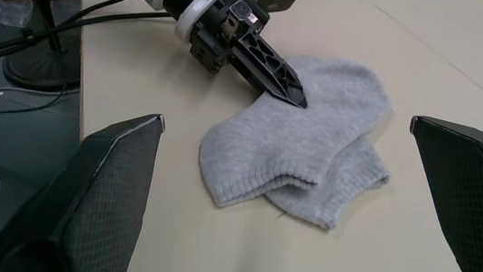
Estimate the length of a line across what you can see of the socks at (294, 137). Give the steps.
True size ~ 9.8 cm
Endpoints: (258, 98), (351, 200)
Size in the image = sqrt((351 - 258)**2 + (200 - 98)**2) = 138 px
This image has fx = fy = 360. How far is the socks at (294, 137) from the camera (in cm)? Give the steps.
Distance = focal length * true size / size in the image = 360 * 9.8 / 138 = 25.6 cm
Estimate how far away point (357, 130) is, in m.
0.267
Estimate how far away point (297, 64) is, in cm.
32.8
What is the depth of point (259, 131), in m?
0.250
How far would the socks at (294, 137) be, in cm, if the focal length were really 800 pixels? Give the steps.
Distance = focal length * true size / size in the image = 800 * 9.8 / 138 = 56.8 cm
